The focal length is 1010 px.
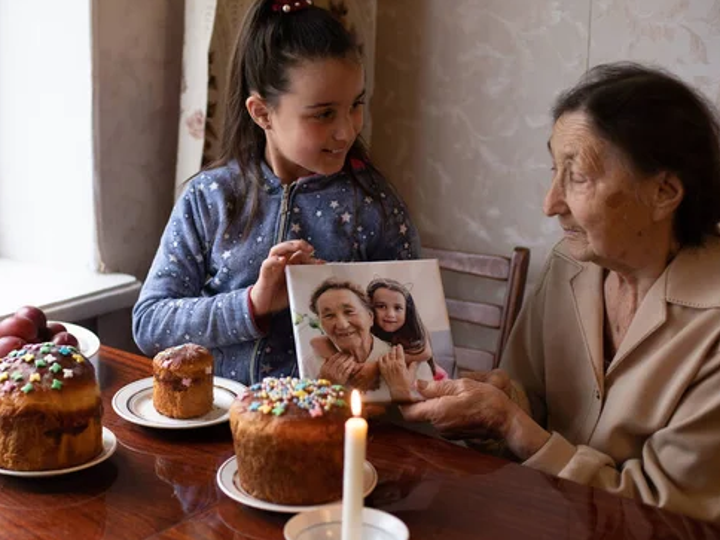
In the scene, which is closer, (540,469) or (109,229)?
(540,469)

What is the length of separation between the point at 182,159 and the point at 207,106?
0.15 metres

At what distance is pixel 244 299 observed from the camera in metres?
1.86

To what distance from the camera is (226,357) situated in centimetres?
199

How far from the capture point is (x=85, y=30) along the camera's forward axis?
2.28 m

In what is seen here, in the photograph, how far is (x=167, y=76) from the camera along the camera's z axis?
2504mm

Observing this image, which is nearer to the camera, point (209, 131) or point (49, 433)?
point (49, 433)

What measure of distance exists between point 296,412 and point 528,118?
1.62 meters

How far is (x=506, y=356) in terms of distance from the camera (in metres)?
1.99

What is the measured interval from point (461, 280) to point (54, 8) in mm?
1333

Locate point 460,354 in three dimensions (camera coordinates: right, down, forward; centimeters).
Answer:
(25, 21, 253)

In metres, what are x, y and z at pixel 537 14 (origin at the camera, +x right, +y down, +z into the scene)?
(0.47, -0.68, 2.70)

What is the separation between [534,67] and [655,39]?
0.33 m

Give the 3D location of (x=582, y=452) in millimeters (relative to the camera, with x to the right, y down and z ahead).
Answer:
(356, 293, 1631)

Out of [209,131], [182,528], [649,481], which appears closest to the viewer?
[182,528]

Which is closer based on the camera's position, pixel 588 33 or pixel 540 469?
pixel 540 469

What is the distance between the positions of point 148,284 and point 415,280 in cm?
57

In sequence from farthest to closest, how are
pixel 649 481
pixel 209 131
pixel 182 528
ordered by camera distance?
pixel 209 131
pixel 649 481
pixel 182 528

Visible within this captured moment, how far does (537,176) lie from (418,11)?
595 millimetres

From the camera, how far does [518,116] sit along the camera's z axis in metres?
2.78

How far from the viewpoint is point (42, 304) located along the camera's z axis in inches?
88.4

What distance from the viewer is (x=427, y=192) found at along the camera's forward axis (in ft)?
9.76

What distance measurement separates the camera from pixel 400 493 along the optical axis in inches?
55.9
